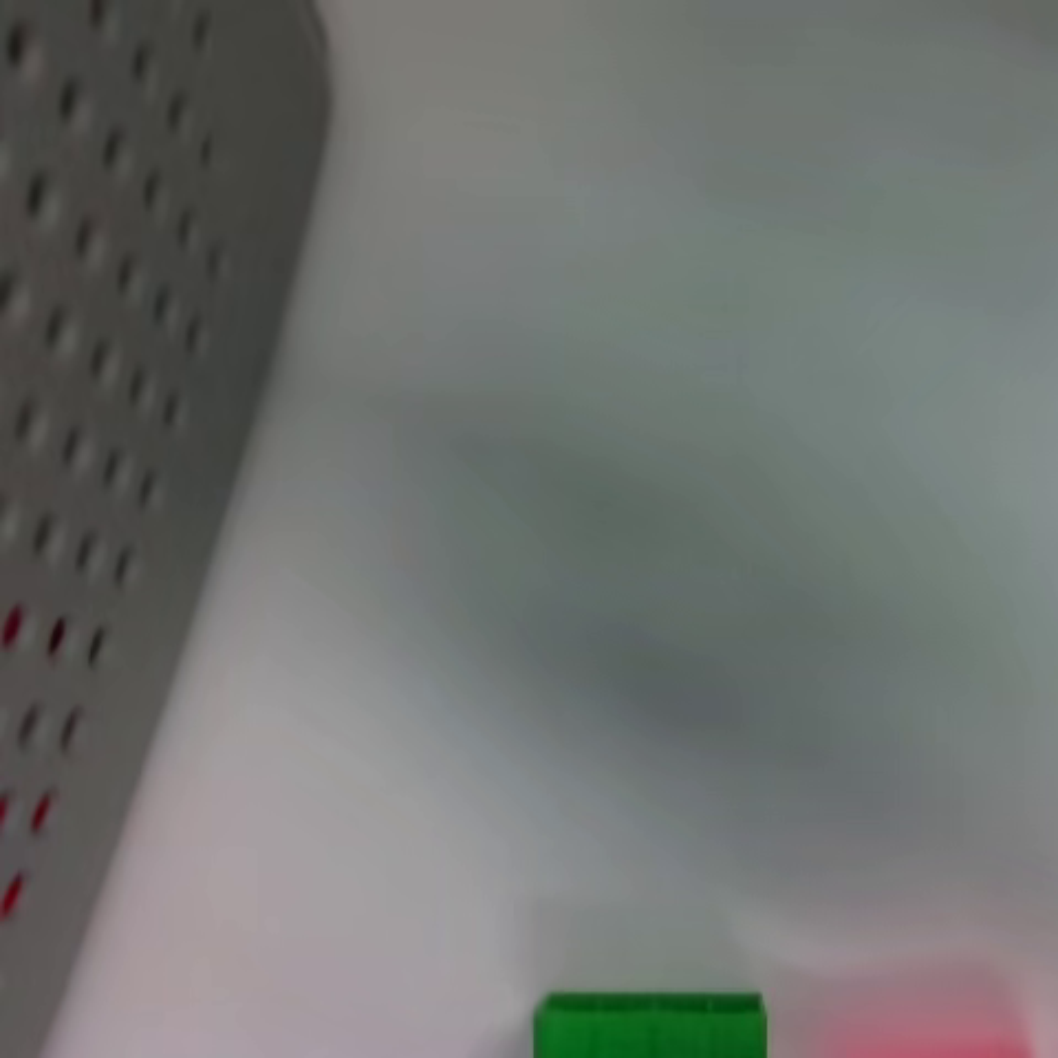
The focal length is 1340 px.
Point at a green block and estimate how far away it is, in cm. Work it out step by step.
Location: (576, 1023)
Endpoints: (534, 1026), (765, 1026)
Size in the image = 765 - 534 = 231 px
Physical size ≈ 3.2 cm
Distance = focal length × physical size / size in the image = 1340 × 3.2 / 231 = 18.6 cm
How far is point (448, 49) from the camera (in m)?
0.22
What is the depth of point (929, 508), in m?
0.21
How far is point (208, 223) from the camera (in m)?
0.17
